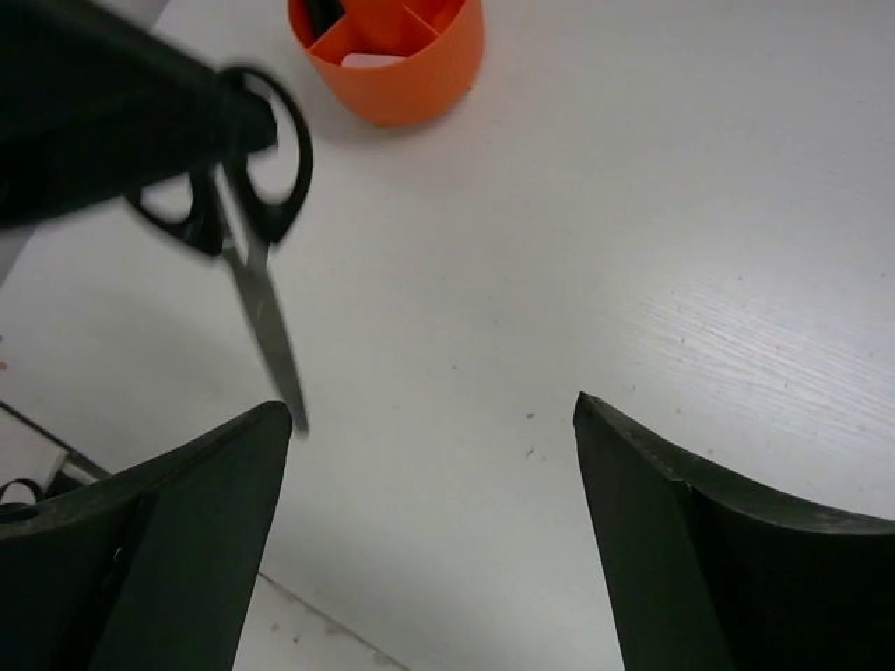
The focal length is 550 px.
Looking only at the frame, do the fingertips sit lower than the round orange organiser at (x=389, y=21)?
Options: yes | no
yes

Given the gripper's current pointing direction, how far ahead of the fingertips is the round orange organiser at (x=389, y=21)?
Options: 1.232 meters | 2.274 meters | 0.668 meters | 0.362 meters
0.362 meters

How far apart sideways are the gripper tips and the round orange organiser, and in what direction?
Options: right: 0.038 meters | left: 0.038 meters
left: 0.038 meters

